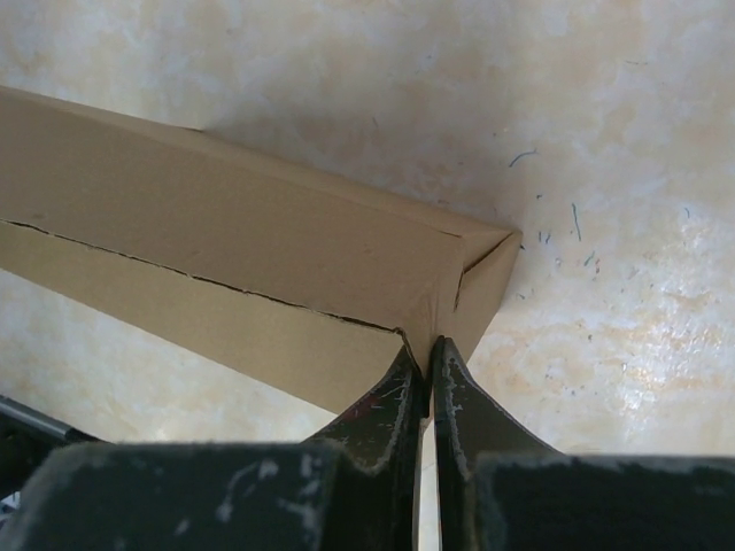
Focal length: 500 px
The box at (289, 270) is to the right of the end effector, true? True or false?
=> False.
